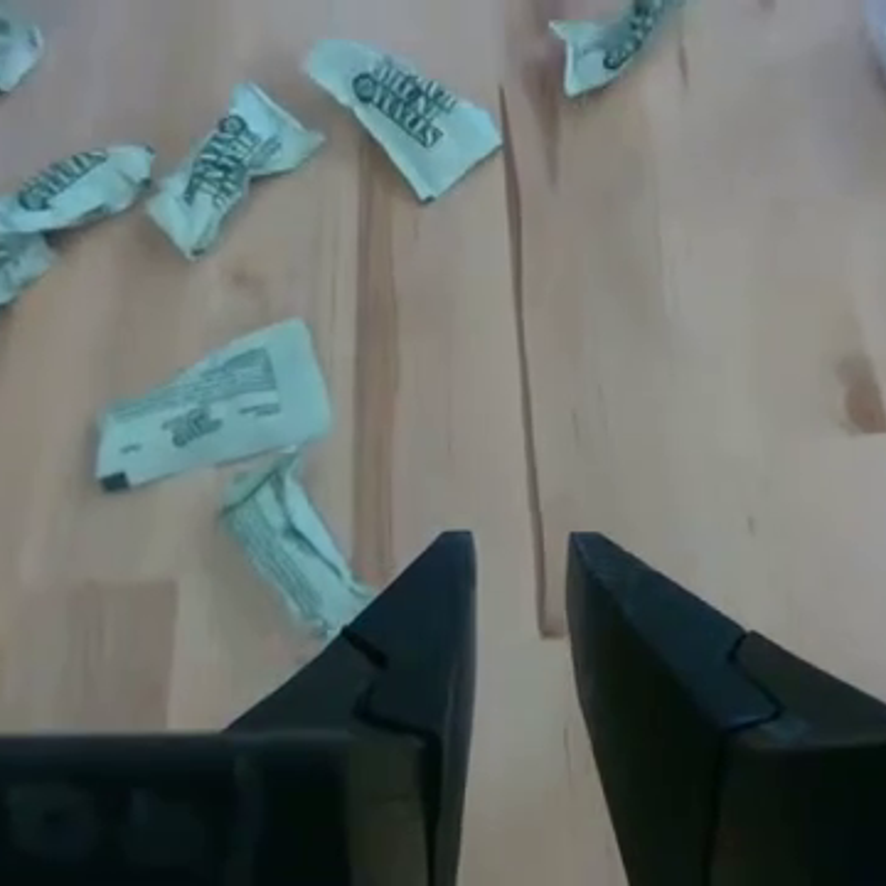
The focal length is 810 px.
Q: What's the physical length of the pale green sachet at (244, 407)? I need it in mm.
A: 59
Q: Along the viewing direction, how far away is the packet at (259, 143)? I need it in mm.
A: 237
